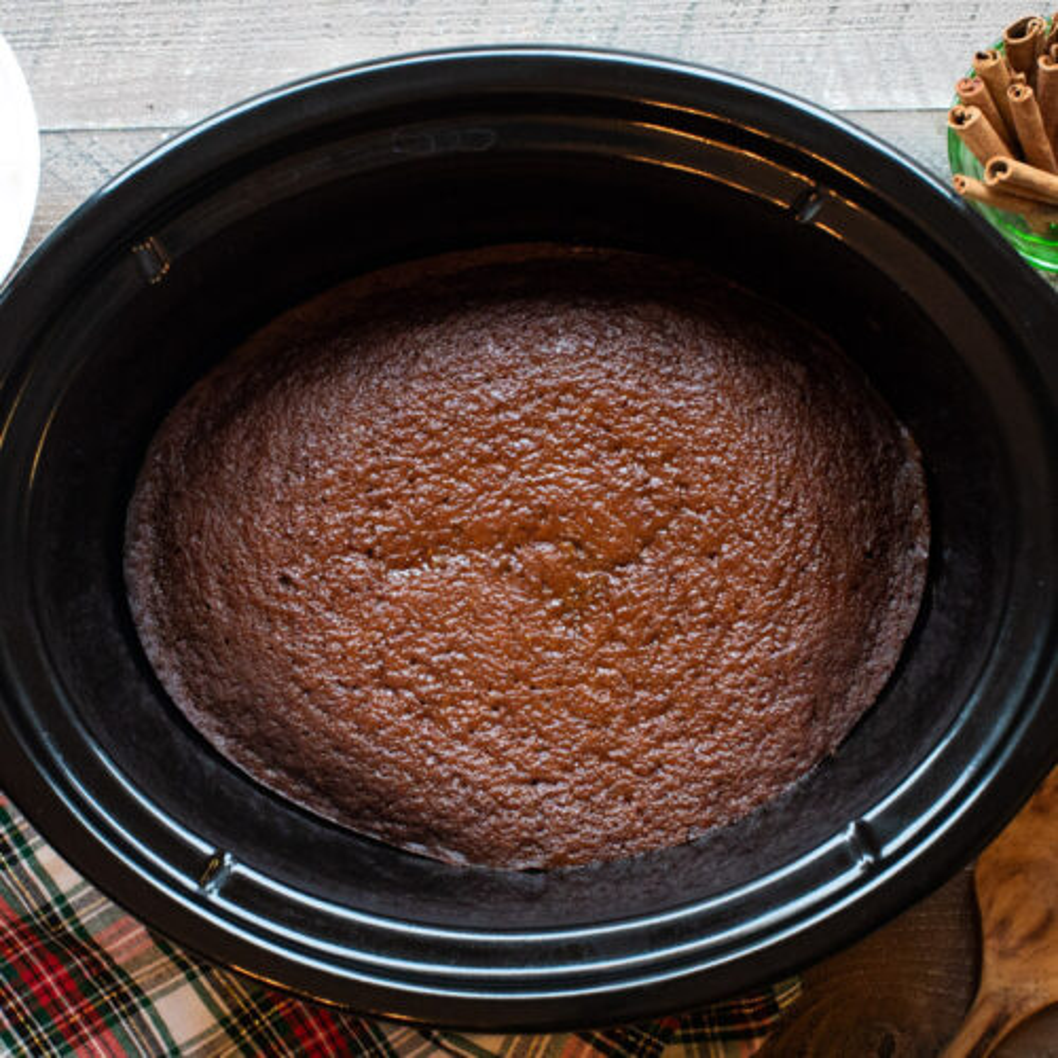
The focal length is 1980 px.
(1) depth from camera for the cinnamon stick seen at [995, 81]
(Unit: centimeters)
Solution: 59.1 centimeters
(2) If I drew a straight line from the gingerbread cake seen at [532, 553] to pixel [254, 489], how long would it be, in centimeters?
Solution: 9.0 centimeters
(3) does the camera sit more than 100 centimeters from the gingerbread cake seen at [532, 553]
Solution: no
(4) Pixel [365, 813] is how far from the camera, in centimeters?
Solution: 61.6 centimeters
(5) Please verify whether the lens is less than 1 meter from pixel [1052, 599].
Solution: yes
